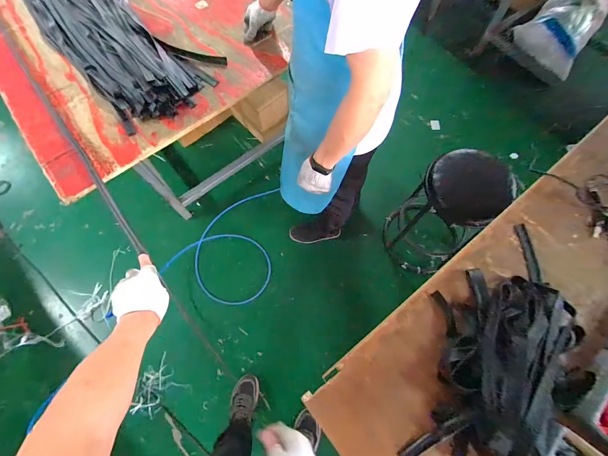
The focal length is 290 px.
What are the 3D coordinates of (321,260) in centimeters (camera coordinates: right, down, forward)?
(9.0, 16.8, 150.6)

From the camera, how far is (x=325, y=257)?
151.4 centimetres

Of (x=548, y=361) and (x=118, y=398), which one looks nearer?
(x=118, y=398)

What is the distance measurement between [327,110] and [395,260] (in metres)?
0.999

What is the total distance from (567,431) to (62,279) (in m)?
1.873

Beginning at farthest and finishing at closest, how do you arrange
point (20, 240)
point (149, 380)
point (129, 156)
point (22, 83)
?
1. point (20, 240)
2. point (149, 380)
3. point (22, 83)
4. point (129, 156)

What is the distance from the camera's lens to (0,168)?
1745 mm

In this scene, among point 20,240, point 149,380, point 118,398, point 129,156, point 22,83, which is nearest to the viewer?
point 118,398

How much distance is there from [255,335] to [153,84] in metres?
1.062

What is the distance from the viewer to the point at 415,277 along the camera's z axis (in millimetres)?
1374

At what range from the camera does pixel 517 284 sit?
0.618 m

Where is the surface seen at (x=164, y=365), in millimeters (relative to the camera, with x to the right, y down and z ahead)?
(-618, 609, 1282)

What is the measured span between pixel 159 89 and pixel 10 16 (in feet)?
2.376

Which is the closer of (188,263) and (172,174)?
(188,263)

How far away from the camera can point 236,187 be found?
1.576 metres

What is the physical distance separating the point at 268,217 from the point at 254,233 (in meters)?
0.120

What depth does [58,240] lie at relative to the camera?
146.2 cm

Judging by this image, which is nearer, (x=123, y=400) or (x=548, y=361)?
(x=123, y=400)

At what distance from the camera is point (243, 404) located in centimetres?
117.7

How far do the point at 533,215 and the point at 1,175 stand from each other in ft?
8.301

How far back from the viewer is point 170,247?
141.6 cm

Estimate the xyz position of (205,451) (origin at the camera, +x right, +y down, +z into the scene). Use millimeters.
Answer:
(-385, 877, 1134)

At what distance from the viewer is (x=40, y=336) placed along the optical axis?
131.5 cm
